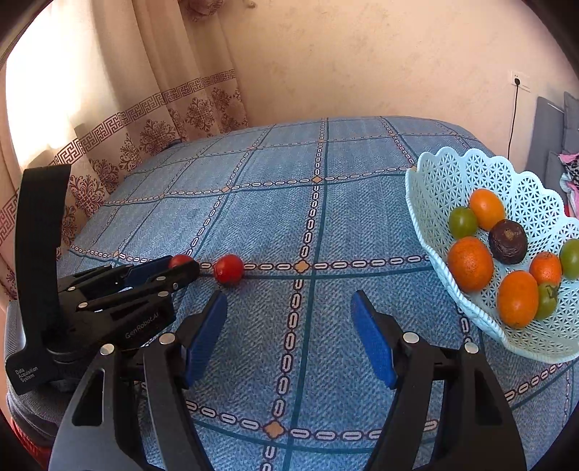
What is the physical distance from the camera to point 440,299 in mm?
129

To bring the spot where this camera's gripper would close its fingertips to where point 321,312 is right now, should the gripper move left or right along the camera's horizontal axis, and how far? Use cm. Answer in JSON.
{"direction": "right", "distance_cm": 2.3}

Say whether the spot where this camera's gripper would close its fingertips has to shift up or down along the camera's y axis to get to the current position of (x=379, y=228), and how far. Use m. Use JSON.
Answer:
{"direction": "up", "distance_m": 0.045}

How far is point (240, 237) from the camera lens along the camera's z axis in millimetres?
225

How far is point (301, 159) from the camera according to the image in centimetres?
30.7

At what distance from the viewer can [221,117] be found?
986 mm

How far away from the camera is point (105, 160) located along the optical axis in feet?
1.440

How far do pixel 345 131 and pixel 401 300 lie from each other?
13.23 inches

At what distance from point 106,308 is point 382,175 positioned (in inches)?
11.19

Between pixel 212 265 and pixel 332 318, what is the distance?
4.83 inches

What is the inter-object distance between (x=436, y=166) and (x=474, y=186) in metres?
0.058

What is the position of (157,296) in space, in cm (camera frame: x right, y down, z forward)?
(-7.6, 3.5, 11.1)

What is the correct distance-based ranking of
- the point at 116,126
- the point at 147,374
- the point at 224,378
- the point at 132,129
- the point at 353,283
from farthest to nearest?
the point at 132,129, the point at 116,126, the point at 353,283, the point at 224,378, the point at 147,374

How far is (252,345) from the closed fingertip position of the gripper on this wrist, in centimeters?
4.9

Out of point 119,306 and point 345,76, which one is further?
point 345,76

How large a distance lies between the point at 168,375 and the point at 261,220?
19.4 centimetres

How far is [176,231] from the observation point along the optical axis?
25.6 cm

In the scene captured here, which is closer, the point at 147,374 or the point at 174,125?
the point at 147,374

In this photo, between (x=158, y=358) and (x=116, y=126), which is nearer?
(x=158, y=358)

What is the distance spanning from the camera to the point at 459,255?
113 millimetres

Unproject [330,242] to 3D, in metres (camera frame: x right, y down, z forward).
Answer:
(0.039, 0.004, 0.196)

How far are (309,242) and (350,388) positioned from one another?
12.9 centimetres

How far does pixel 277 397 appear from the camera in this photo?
115 mm

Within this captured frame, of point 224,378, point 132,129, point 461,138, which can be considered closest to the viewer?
point 224,378

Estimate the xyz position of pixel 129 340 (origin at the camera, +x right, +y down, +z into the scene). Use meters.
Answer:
(-0.078, 0.051, 0.081)

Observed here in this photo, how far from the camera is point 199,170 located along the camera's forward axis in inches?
13.91

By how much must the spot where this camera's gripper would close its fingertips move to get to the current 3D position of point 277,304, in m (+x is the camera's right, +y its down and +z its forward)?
(-0.009, 0.014, 0.035)
